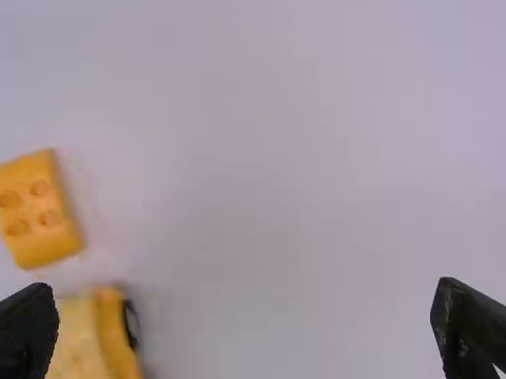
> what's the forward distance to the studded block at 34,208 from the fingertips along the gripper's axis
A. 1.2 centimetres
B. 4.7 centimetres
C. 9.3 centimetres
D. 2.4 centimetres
C.
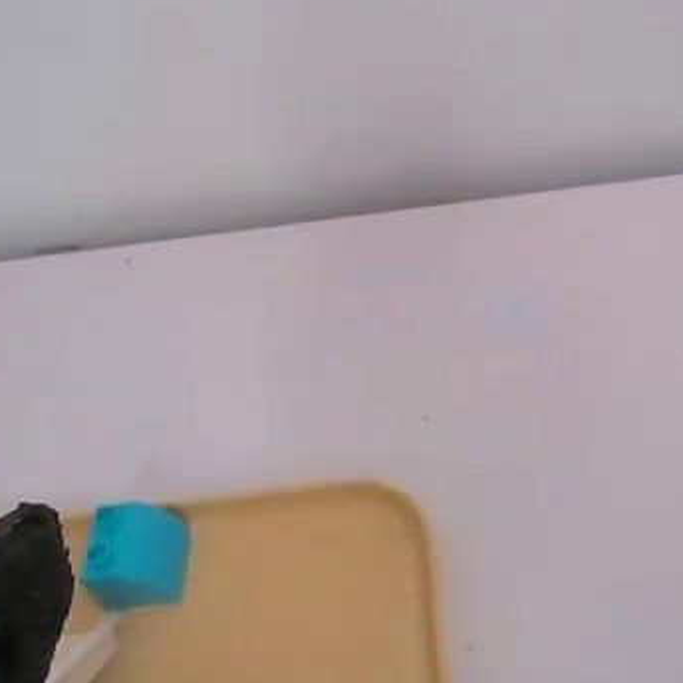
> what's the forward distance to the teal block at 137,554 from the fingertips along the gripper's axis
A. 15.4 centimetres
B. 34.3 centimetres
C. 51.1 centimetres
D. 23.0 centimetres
A.
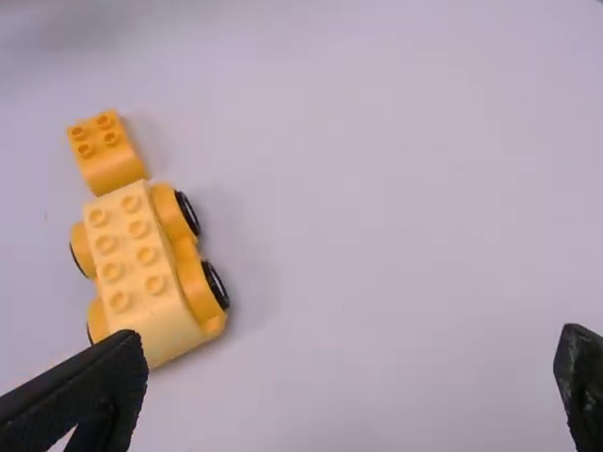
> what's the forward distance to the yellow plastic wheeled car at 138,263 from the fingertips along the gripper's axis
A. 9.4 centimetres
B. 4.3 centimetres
A.
